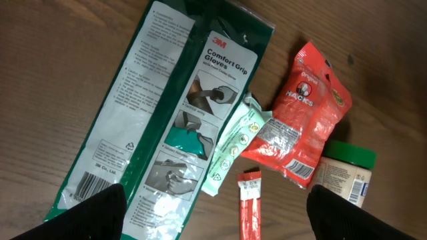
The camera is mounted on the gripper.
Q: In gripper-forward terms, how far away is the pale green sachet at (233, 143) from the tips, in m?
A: 0.146 m
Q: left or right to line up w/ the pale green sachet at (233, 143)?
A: Right
